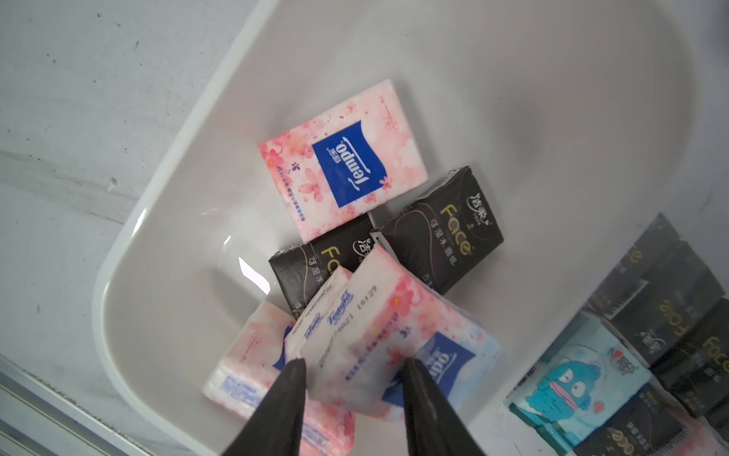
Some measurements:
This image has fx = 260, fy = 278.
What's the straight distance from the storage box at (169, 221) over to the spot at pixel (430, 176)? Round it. 14cm
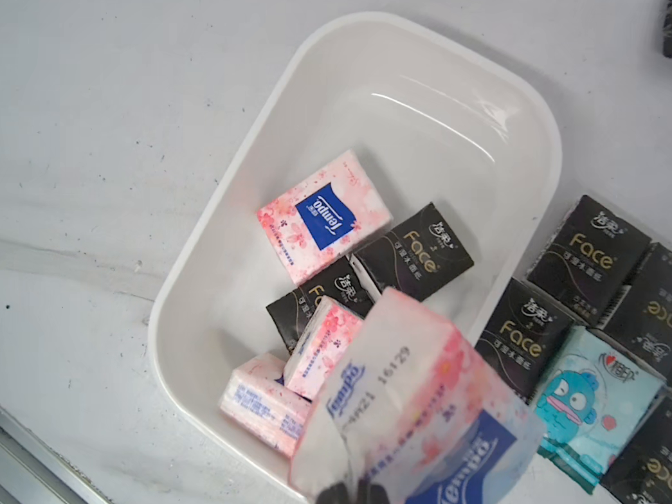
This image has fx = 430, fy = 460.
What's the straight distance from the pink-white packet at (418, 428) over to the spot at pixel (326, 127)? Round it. 25cm
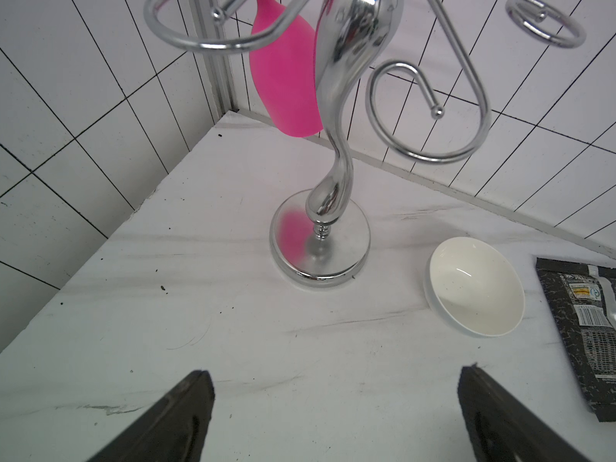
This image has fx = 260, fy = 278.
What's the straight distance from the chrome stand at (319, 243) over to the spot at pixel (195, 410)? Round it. 28cm
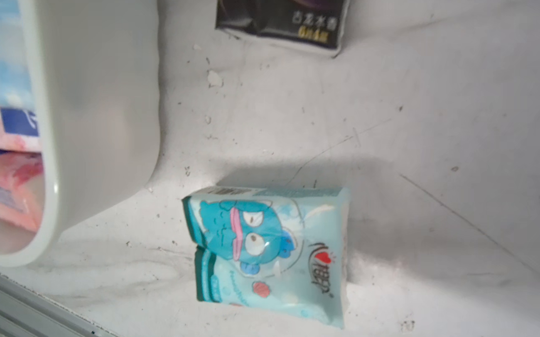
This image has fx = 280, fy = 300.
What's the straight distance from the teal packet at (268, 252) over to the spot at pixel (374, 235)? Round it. 5cm
